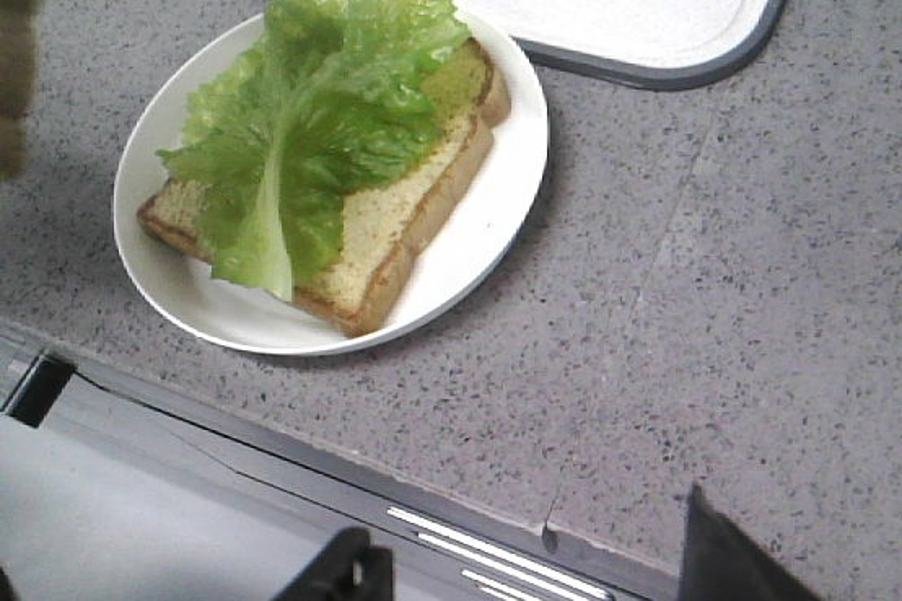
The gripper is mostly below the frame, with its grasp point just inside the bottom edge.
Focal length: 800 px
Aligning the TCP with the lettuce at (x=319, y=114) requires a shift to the left.
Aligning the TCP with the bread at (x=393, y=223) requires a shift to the left.
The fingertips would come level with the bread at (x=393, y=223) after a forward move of 21.0 centimeters.
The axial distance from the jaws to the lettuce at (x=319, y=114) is 22.5 centimeters.
